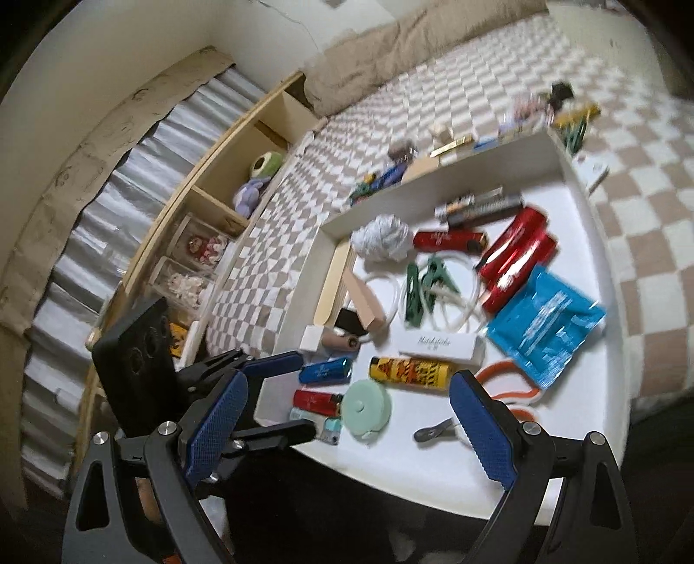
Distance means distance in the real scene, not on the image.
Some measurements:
Question: need distance point (409, 370) to point (325, 449)
Answer: 11.5 cm.

Question: camera to point (226, 385) distance pls
Answer: 9.3 cm.

Question: Between point (409, 370) and point (275, 292), what's closest to the camera?
Answer: Point (409, 370).

Question: Can you estimate how far point (226, 385) is from point (275, 292)?
Answer: 37.2 cm.

Question: Could you estimate how far point (375, 145) is from the camera?
Answer: 55.5 cm.

Question: Hey, which is nearer the camera, point (360, 274) or point (146, 247)?
Answer: Point (360, 274).

Question: How much distance separates the camera from point (325, 449)?
Answer: 22.6 cm.

